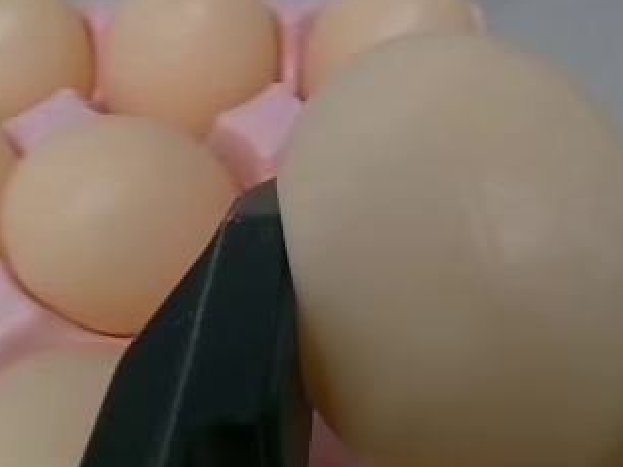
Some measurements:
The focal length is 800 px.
Tell me the distance from the viewpoint to the surface at (172, 300). In centimeters, please. -> 7.4cm.
Tell me the distance from the viewpoint to the egg at (476, 273). In centimeters, please. -> 6.6cm.
Tell me the distance from the viewpoint to the surface at (361, 431). In centimeters, please. -> 7.3cm.
Tell me the distance from the viewpoint to the surface at (601, 407). In centimeters, please. -> 6.7cm.
Tell me the distance from the viewpoint to the surface at (1, 342). In centimeters, please. -> 12.7cm.
Tell me the distance from the viewpoint to the surface at (23, 243). In centimeters, please. -> 12.7cm.
camera to the surface at (9, 241) distance pls
In centimeters, please. -> 13.0cm.
Tell me how far into the scene the surface at (134, 51) sits, measured from the camera. In centimeters, please. -> 16.3cm.
